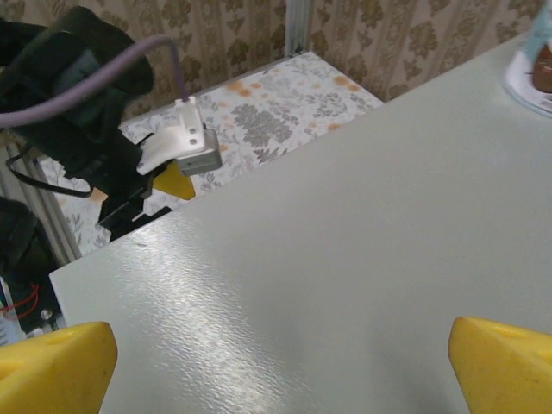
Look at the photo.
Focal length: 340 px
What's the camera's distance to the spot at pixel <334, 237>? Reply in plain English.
Roughly 17.6 centimeters.

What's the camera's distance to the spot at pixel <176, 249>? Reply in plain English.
Roughly 16.8 centimeters.

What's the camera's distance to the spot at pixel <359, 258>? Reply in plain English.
Roughly 16.9 centimeters.

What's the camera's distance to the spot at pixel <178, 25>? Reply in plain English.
Roughly 73.4 centimeters.

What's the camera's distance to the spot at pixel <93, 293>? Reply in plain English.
Roughly 15.3 centimeters.

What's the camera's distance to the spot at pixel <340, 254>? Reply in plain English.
Roughly 17.0 centimeters.

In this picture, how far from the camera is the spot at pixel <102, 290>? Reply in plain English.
It's 15.5 centimeters away.

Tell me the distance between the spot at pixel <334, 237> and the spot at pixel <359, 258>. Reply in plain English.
Estimated: 1.7 centimeters.

